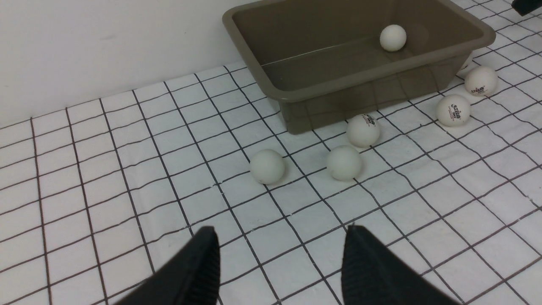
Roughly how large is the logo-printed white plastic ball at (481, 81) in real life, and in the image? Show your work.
True span ≈ 3.8 cm
Opposite edges: (481, 66), (481, 95)
Apparent span = 95 − 66 = 29 px
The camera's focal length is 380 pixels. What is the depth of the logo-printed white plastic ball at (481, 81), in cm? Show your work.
Distance from the camera = focal length × true span / apparent span = 380 × 3.8 / 29 = 49.8 cm
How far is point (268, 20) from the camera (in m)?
0.569
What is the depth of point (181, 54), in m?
0.578
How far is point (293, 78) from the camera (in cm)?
58.3
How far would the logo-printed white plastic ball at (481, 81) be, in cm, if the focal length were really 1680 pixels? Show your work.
Distance from the camera = focal length × true span / apparent span = 1680 × 3.8 / 29 = 220.1 cm
